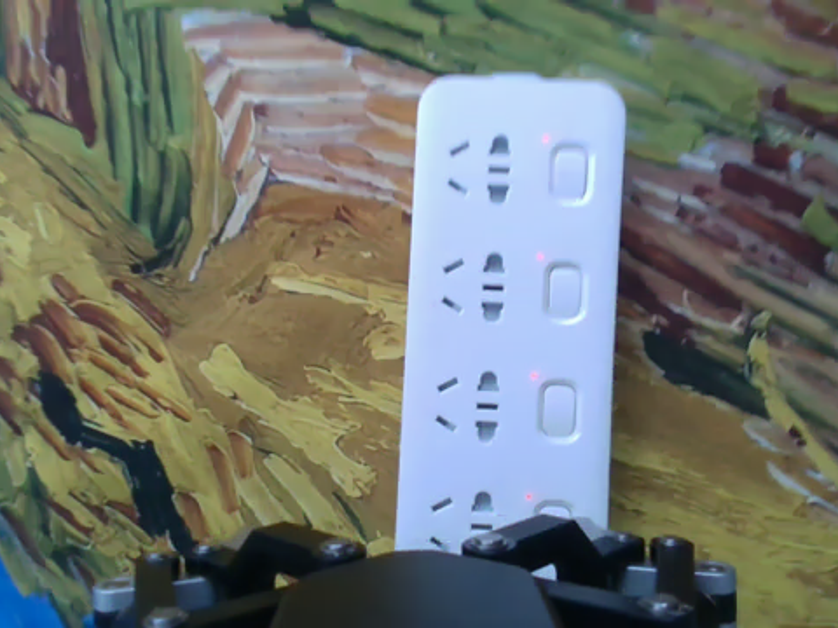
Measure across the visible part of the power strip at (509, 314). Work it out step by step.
True size ≈ 7.3 cm
Opposite edges: (407, 310), (614, 319)
Apparent size = sqrt((614 - 407)^2 + (319 - 310)^2) = 207 px
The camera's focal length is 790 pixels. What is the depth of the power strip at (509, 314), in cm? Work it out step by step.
Depth = focal length * true size / apparent size = 790 * 7.3 / 207 = 27.9 cm
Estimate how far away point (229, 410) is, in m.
0.304
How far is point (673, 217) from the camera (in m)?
0.303
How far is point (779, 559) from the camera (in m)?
0.299
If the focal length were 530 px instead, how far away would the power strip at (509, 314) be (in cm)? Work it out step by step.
Depth = focal length * true size / apparent size = 530 * 7.3 / 207 = 18.7 cm
